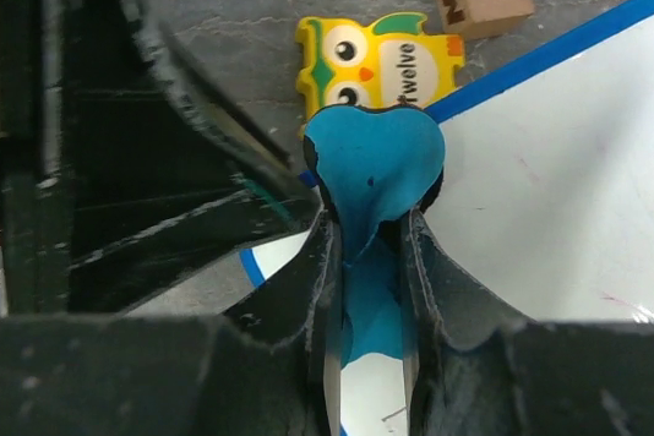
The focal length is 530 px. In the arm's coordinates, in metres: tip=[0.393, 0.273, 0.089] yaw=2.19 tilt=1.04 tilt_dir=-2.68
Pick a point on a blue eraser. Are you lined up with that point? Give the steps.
Blue eraser: at (372, 167)
Spot straight below the gripper: (375, 221)
Offset right in the image: about -0.005 m
Offset up in the image: about 0.013 m
Image right, in the arm's axes = (cos(yaw), sin(yaw)) = (cos(2.19), sin(2.19)) = (-0.580, 0.814)
Image up, in the arm's axes = (-sin(yaw), cos(yaw)) = (-0.814, -0.580)
Move = offset right * image right + offset up * image up = -0.005 * (-0.580, 0.814) + 0.013 * (-0.814, -0.580) = (-0.008, -0.012) m
New position = tip + move = (0.393, 0.273) + (-0.008, -0.012) = (0.385, 0.261) m
Length of the move = sqrt((-0.008)^2 + (-0.012)^2) = 0.014 m
Lined up (within 0.02 m)? 0.014 < 0.02, so yes
